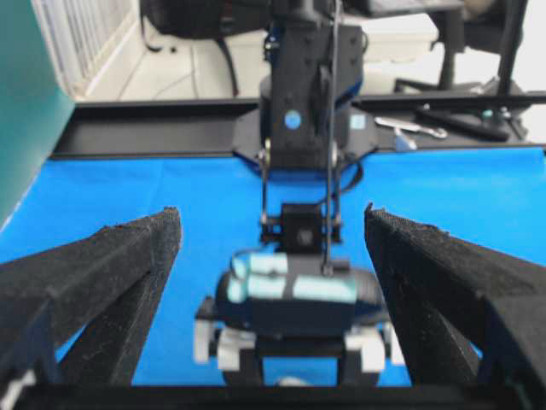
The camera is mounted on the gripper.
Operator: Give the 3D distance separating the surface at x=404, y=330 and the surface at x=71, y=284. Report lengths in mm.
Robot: 80 millimetres
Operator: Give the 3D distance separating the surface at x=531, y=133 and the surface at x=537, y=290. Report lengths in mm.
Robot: 794 millimetres
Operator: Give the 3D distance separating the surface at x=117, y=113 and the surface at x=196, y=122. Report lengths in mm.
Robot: 140 millimetres
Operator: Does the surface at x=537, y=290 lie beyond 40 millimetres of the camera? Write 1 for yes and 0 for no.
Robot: 1
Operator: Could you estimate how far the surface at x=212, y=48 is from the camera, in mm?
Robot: 1428 millimetres
